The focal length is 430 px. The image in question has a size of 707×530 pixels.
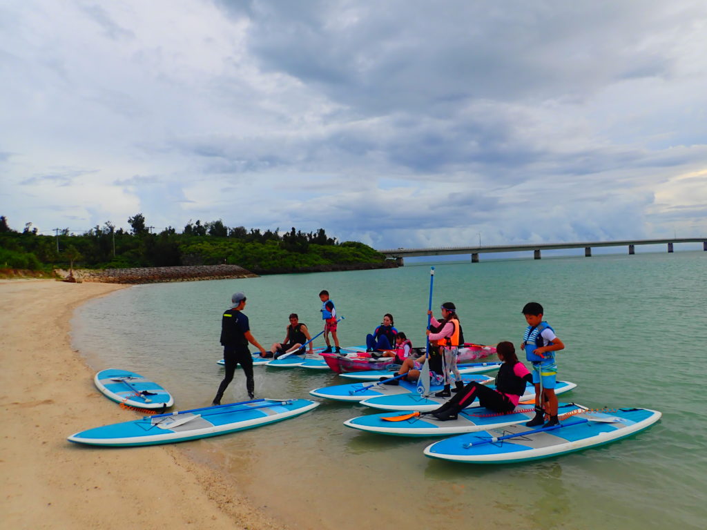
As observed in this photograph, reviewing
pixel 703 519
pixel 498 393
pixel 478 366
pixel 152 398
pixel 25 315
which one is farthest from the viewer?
pixel 25 315

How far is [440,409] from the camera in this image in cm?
791

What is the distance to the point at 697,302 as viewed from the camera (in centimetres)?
2731

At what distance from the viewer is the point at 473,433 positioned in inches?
277

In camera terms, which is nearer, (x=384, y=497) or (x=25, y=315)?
(x=384, y=497)

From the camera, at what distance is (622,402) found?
10000 millimetres

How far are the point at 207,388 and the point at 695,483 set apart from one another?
399 inches

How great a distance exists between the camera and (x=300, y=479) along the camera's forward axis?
6.24 meters

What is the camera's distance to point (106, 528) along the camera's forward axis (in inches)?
186

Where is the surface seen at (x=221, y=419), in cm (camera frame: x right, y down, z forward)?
(-245, 288, 803)

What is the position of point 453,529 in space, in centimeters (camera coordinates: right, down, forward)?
(117, 311, 507)

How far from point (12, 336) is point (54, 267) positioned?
6776 cm

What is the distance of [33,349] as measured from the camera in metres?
14.4

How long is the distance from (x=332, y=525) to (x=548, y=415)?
4140 mm

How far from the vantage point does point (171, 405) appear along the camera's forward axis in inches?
362

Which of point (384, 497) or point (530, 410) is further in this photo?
point (530, 410)

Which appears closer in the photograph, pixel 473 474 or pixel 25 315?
pixel 473 474

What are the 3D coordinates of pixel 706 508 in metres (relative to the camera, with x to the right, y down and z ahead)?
(4.64, 3.21, 5.67)

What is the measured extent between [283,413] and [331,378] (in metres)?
3.90

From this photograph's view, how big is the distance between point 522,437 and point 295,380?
22.9 ft

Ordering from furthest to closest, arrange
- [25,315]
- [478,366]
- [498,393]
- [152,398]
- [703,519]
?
[25,315] > [478,366] > [152,398] > [498,393] > [703,519]

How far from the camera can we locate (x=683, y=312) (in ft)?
77.8

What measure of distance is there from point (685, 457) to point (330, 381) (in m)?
7.87
